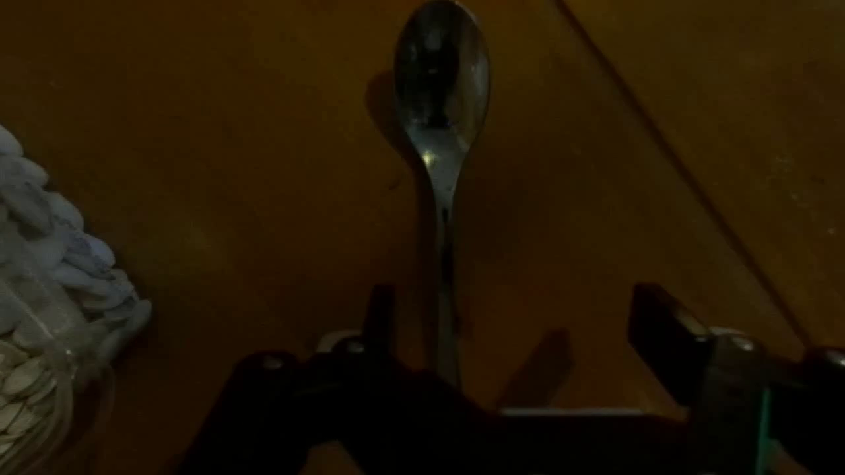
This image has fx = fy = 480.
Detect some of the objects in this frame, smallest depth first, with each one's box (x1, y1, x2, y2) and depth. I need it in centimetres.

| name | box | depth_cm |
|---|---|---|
| metal spoon | [393, 1, 490, 387] | 16.1 |
| clear plastic container | [0, 222, 114, 475] | 16.3 |

